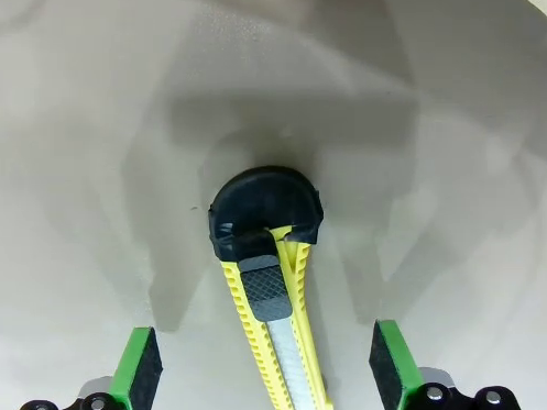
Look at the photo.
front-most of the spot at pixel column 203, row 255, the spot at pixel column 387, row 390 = spot at pixel column 387, row 390
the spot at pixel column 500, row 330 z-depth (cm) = 16.2
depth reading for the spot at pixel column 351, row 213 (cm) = 13.9
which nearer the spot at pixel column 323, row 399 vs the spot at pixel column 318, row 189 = spot at pixel column 318, row 189
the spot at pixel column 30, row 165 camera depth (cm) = 12.8
